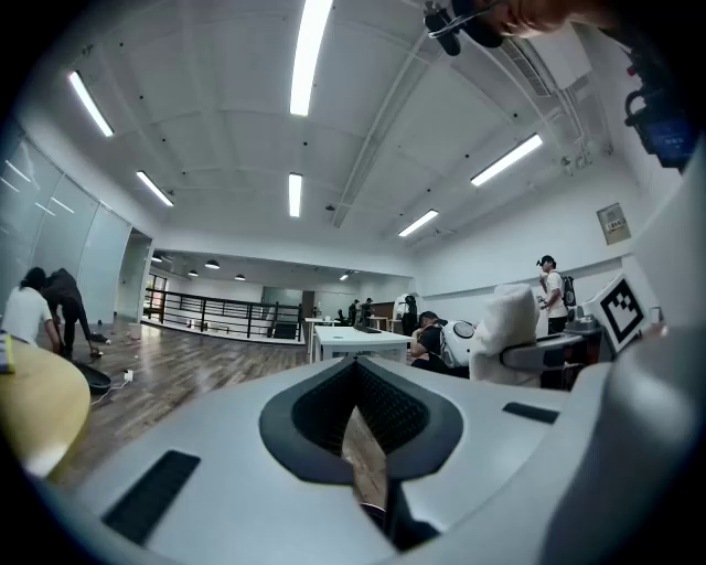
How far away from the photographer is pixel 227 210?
3723mm

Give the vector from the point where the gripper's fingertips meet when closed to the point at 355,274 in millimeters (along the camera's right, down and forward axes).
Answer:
(49, -254, 5508)

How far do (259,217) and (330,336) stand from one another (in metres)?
4.345

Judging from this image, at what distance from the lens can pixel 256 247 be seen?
3.946 metres

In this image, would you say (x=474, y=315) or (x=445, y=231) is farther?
(x=445, y=231)

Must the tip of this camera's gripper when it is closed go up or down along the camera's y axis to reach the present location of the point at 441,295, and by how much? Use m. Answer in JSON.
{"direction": "down", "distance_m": 0.388}

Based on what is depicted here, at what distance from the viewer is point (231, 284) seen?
4693mm

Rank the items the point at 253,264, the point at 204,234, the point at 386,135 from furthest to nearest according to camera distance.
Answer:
1. the point at 253,264
2. the point at 204,234
3. the point at 386,135

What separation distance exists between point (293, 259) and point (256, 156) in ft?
8.434

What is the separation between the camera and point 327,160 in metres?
2.724

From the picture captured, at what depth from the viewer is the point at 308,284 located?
5.206m

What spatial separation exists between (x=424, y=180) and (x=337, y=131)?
75.90 inches

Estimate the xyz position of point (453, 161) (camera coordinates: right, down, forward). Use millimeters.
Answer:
(1808, -2150, 2379)

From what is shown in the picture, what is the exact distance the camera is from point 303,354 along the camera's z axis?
122.81 inches

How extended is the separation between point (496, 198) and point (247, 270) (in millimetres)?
6875

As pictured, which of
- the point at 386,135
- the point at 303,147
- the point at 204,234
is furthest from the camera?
the point at 204,234

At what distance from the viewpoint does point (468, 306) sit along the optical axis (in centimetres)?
370.0

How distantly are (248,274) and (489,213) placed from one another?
6.793 m

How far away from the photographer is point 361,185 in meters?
3.106

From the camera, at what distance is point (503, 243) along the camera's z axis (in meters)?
2.800

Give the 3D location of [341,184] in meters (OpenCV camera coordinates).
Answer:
(-0.277, -2.088, 3.354)

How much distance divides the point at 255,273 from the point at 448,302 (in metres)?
5.845

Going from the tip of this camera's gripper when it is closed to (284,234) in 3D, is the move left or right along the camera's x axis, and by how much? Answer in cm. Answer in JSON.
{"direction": "left", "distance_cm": 190.6}

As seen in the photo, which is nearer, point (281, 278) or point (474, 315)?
point (474, 315)

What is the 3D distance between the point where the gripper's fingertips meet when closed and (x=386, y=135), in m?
3.018

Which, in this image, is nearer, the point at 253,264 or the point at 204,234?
the point at 204,234

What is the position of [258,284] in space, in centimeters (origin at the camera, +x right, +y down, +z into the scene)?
(-304.5, 12.9, 490.6)
